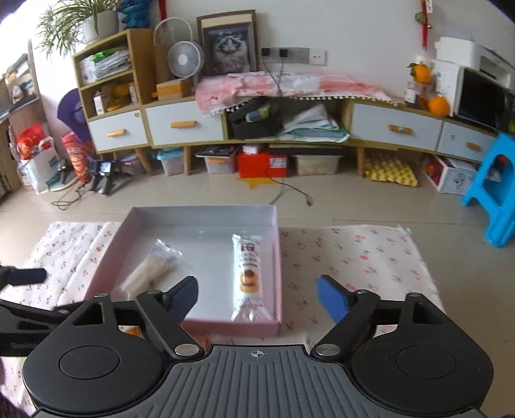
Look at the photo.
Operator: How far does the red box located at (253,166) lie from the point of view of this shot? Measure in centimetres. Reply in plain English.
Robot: The estimated depth of the red box located at (253,166) from the camera is 109.2cm.
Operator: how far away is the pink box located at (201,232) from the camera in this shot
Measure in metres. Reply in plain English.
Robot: The distance between the lens and the pink box located at (201,232) is 0.395m.
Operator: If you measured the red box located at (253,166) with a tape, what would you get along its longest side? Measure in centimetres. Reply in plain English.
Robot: In real life, the red box located at (253,166) is about 22.6cm long.
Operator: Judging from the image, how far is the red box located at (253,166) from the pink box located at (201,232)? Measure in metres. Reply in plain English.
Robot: The 3D distance between the red box located at (253,166) and the pink box located at (201,232) comes to 0.754m.
